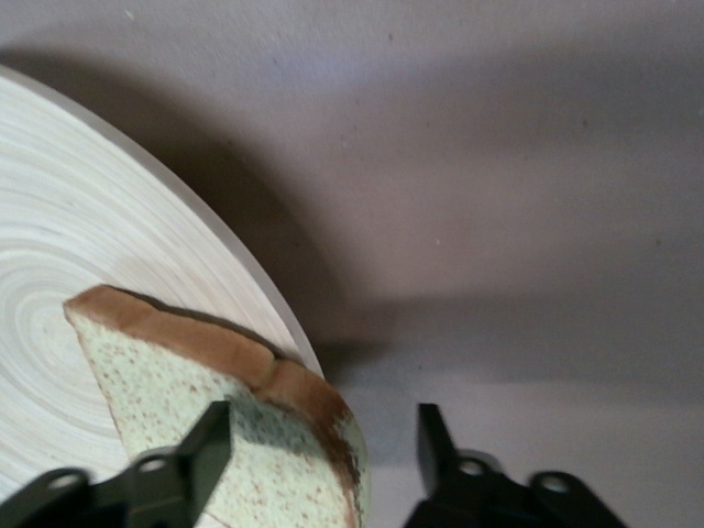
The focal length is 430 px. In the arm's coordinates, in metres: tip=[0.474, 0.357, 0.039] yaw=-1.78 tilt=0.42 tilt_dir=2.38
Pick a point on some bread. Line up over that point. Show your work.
Bread: at (176, 374)
Where the gripper would land: (326, 420)
Error right in the image ≈ -0.059 m
Error up in the image ≈ 0.016 m
Image right, in the arm's axes = (cos(yaw), sin(yaw)) = (cos(-1.78), sin(-1.78)) = (-0.208, -0.978)
Image up, in the arm's axes = (-sin(yaw), cos(yaw)) = (0.978, -0.208)
Move = error right × image right + error up × image up = -0.059 × (-0.208, -0.978) + 0.016 × (0.978, -0.208) = (0.028, 0.054) m
Target = tip + move = (0.474, 0.357) + (0.028, 0.054) = (0.502, 0.411) m
Distance to move = √(0.028² + 0.054²) = 0.061 m
Lined up before moving (within 0.02 m)? 0.061 ≥ 0.02, so no
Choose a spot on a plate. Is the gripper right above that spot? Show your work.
Plate: at (88, 253)
Where the gripper would land: (326, 420)
Error right in the image ≈ -0.112 m
Error up in the image ≈ 0.051 m
Image right, in the arm's axes = (cos(yaw), sin(yaw)) = (cos(-1.78), sin(-1.78)) = (-0.208, -0.978)
Image up, in the arm's axes = (-sin(yaw), cos(yaw)) = (0.978, -0.208)
Move = error right × image right + error up × image up = -0.112 × (-0.208, -0.978) + 0.051 × (0.978, -0.208) = (0.073, 0.099) m
Target = tip + move = (0.474, 0.357) + (0.073, 0.099) = (0.547, 0.456) m
Distance to move = √(0.073² + 0.099²) = 0.123 m
Lined up (within 0.02 m)? 0.123 ≥ 0.02, so no
